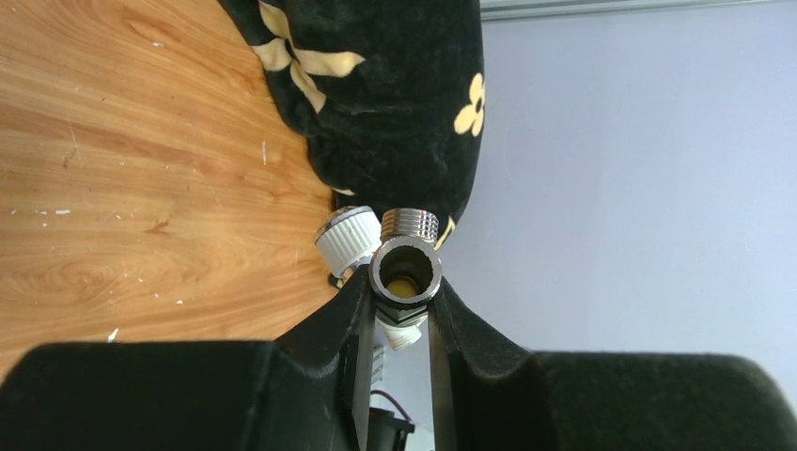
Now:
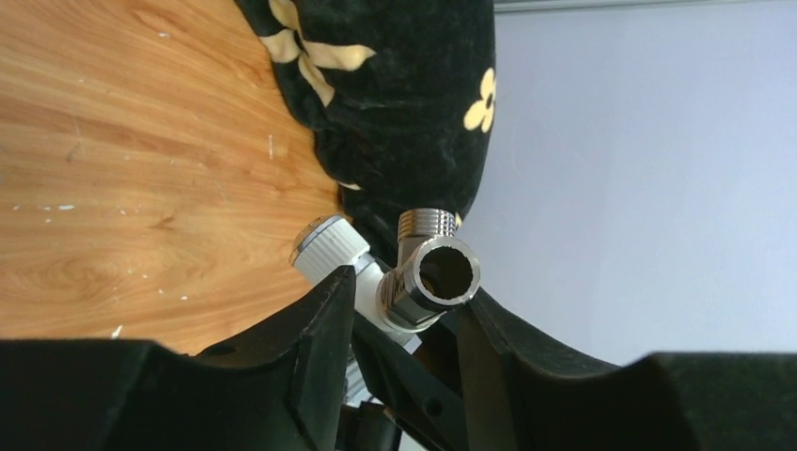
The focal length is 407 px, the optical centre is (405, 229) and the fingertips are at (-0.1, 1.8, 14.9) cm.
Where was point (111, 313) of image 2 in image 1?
[107, 316]
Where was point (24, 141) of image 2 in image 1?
[21, 147]
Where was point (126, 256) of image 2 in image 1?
[122, 260]
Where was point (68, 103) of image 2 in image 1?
[63, 110]
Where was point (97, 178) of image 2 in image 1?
[93, 184]
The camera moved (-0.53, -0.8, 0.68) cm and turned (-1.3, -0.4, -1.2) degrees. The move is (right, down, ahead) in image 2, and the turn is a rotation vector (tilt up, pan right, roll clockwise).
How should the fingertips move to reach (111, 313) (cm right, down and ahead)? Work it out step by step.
Same point in image 1: (107, 316)
Lens distortion: small
Without the rotation = (107, 316) rotated by (1.3, 0.4, 1.2) degrees = (111, 300)
Parallax in y = 300 - 313 = -13 px
Pixels from centre = 300 - 229 = 71 px
Depth = (focal length × move down - pixels from centre × move ahead) / parallax = (407 × (-0.8) - 71 × 0.68) / (-13) = (-325.6 - 48.28) / (-13) = -373.88 / (-13) = 28.8 cm
Right of the camera ≈ -21.1 cm
Down from the camera ≈ 6.0 cm
Offset = (right, down, depth) - fingertips = (-21.1, 6.0, 28.8) - (-0.1, 1.8, 14.9) = (-21.0, 4.2, 13.9) cm
Between the fingers? no
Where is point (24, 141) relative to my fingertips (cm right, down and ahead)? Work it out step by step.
Same point in image 1: (21, 147)
Lens distortion: small
Without the rotation = (21, 147) rotated by (1.3, 0.4, 1.2) degrees = (26, 130)
Parallax in y = 130 - 141 = -11 px
Pixels from centre = 130 - 229 = -99 px
Depth = (focal length × move down - pixels from centre × move ahead) / parallax = (407 × (-0.8) - (-99) × 0.68) / (-11) = (-325.6 - (-67.32)) / (-11) = -258.28 / (-11) = 23.5 cm
Right of the camera ≈ -22.3 cm
Down from the camera ≈ -5.2 cm
Offset = (right, down, depth) - fingertips = (-22.3, -5.2, 23.5) - (-0.1, 1.8, 14.9) = (-22.2, -7.0, 8.6) cm
Between the fingers? no
